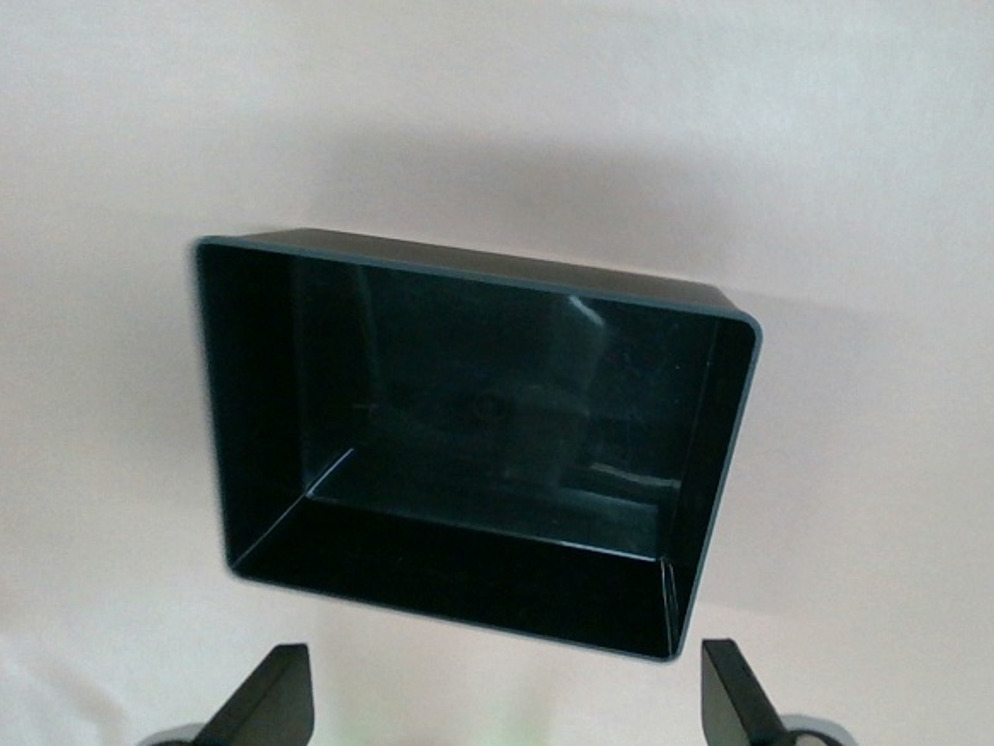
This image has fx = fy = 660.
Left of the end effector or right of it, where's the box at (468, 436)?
left
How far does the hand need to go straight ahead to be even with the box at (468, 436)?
13.5 inches
